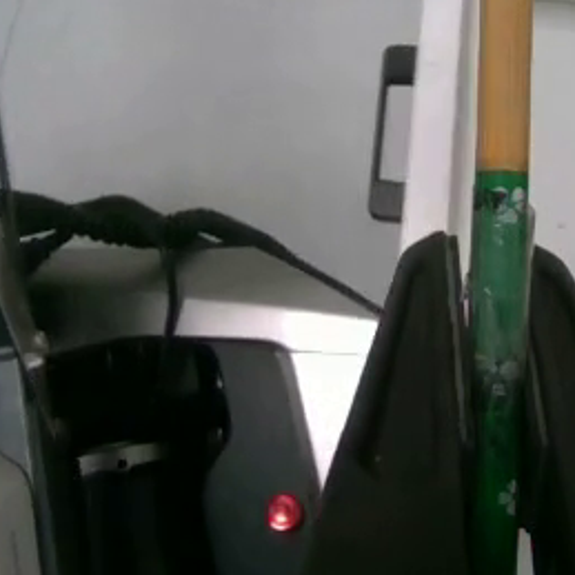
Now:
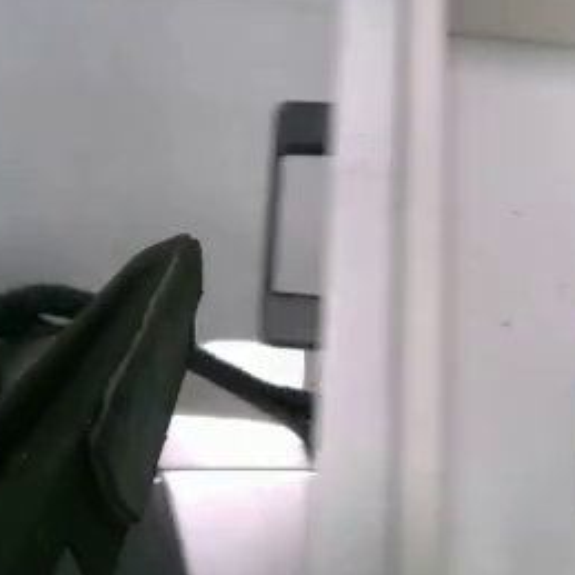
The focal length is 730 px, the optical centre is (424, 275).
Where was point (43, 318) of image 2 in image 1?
[201, 235]
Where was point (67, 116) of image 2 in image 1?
[218, 85]
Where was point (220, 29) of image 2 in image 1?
[344, 9]
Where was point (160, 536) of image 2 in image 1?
[289, 399]
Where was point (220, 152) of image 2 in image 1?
[342, 114]
